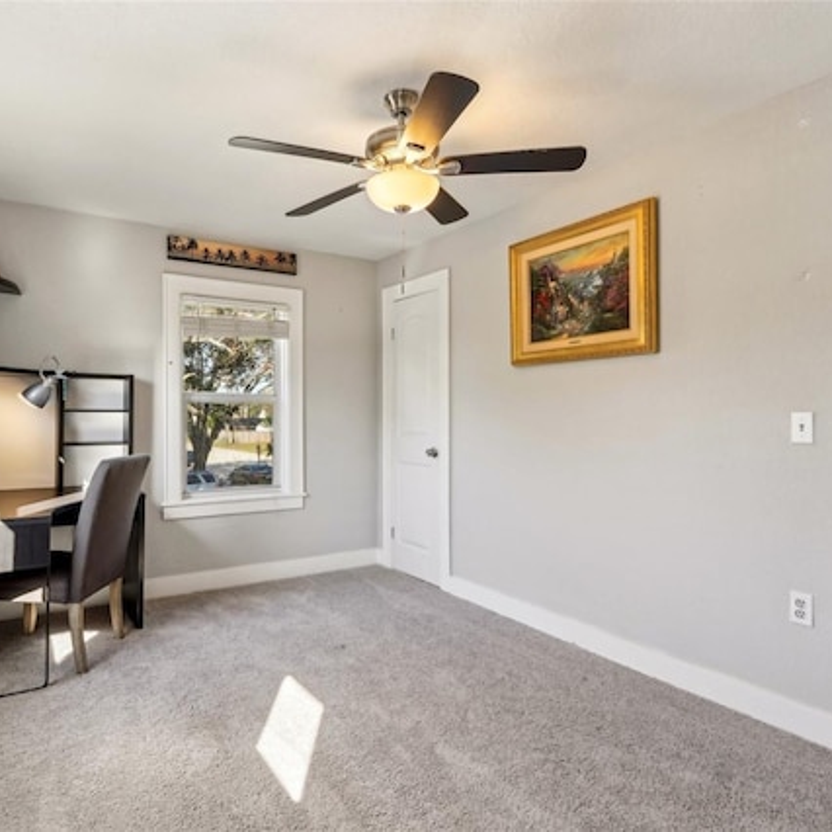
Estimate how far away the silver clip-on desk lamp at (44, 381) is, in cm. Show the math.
Edges: (60, 361), (28, 404)
Real size ≈ 29.1 cm
Size in pixels = √((60 − 28)² + (404 − 361)²) = 54 px
Focal length ≈ 590 px
Distance from the camera = focal length × real size / size in pixels = 590 × 29.1 / 54 = 317.9 cm
